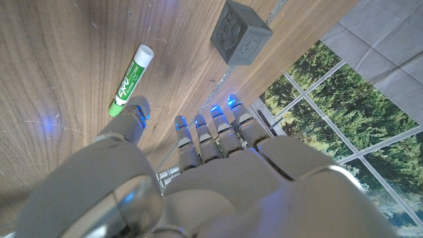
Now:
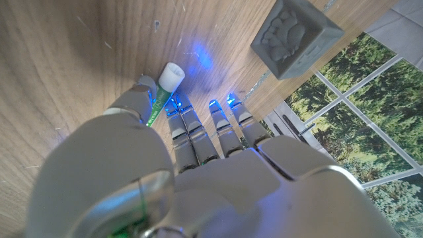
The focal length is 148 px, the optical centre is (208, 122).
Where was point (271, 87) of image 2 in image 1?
[242, 81]
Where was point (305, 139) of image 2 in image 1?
[275, 131]
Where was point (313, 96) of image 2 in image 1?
[282, 94]
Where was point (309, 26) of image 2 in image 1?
[242, 24]
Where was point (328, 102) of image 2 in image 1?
[293, 98]
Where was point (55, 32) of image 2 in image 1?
[59, 12]
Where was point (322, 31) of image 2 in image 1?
[248, 28]
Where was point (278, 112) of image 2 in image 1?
[254, 107]
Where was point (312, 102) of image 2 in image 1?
[281, 99]
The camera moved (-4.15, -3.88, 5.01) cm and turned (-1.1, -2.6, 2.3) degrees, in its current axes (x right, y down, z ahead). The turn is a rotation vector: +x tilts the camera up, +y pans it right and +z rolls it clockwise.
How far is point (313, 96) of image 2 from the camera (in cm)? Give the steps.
In image 1: (282, 94)
Lens distortion: small
Without the rotation = (282, 94) rotated by (1.1, 2.6, -2.3) degrees = (290, 87)
Shift in x = 290 − 313 = -23 px
Pixels from centre = 290 − 208 = 82 px
Depth = (focal length × move right − pixels from centre × move ahead) / shift = (148 × (-4.15) − 82 × 5.01) / (-23) = (-614.2 − 410.82) / (-23) = -1025.02 / (-23) = 44.6 cm
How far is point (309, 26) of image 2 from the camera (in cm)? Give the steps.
In image 1: (242, 24)
Lens distortion: small, but non-square pixels can throw off triangulation
Depth ≈ 12.7 cm
